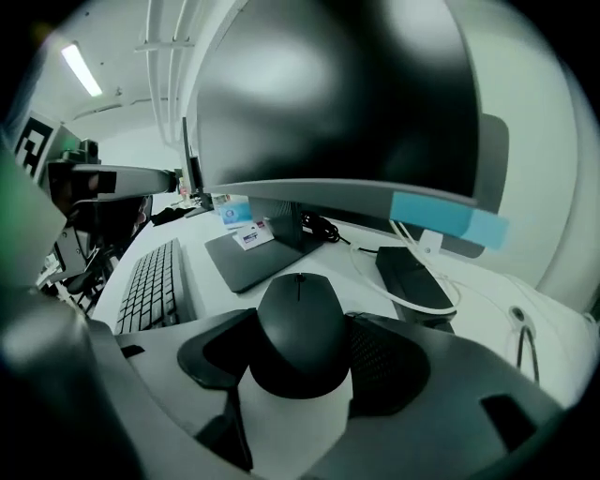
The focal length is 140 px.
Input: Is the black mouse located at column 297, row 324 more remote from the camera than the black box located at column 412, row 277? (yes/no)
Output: no
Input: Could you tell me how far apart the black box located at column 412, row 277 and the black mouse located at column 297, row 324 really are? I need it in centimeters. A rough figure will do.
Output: 14 centimeters
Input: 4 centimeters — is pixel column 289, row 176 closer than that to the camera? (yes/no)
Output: no
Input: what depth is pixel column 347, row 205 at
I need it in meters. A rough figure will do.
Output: 0.07 meters
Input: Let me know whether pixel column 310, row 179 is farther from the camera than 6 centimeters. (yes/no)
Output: yes
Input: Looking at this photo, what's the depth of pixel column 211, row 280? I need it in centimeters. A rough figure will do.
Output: 19 centimeters
